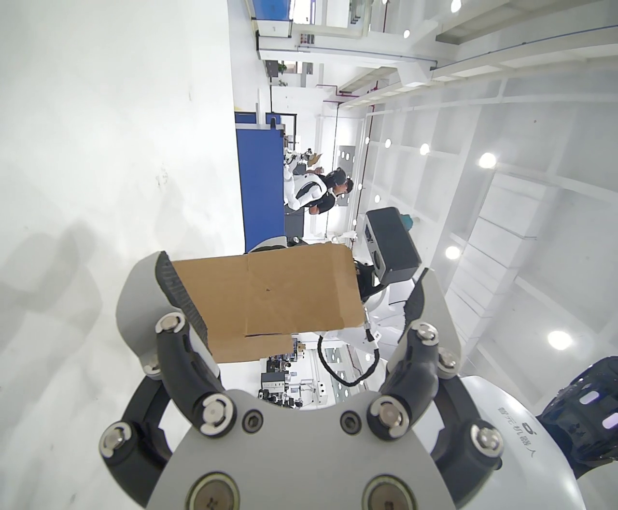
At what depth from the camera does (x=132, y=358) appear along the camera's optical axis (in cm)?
15.9

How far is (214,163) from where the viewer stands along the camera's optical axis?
379 millimetres

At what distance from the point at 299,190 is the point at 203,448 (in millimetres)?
2447

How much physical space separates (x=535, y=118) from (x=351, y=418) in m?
5.911

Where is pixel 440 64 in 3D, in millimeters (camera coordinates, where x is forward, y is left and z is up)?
(4605, -2961, 4177)

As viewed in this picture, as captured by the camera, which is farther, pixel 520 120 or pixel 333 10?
pixel 333 10

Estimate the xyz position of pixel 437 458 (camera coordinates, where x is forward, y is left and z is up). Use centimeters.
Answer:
(6.4, -4.0, -5.8)

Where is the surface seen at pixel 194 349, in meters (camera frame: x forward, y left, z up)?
(0.077, 0.036, -0.030)

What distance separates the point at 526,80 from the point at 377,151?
11.908 feet

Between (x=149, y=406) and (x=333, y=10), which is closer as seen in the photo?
(x=149, y=406)

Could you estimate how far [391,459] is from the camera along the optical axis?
5.1cm

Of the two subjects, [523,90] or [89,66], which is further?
[523,90]

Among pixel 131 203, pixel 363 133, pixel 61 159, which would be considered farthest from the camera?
pixel 363 133

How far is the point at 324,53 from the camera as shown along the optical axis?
181.18 inches

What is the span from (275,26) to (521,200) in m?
5.771

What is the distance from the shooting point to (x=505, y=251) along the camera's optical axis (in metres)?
4.117

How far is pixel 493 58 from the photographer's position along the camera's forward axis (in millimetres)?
3481

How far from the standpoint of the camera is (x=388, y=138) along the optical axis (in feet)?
21.079

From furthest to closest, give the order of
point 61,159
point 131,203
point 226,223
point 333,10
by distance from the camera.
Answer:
point 333,10 → point 226,223 → point 131,203 → point 61,159

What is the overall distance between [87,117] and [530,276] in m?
5.798

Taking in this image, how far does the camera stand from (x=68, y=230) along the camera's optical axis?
10.9 centimetres

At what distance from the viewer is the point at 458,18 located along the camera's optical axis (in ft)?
12.105

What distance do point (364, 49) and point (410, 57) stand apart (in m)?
0.991
